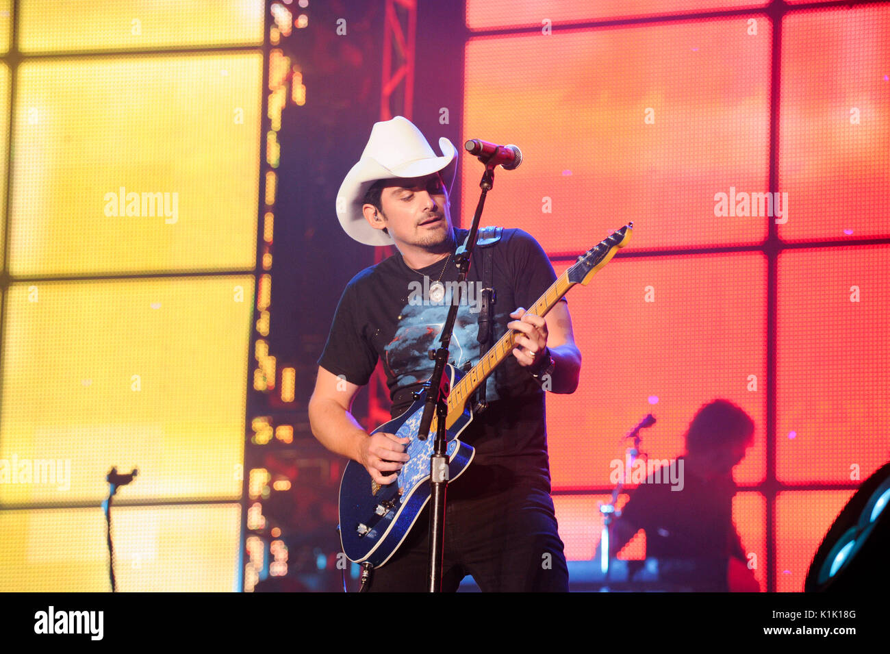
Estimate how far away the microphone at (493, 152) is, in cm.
213.1
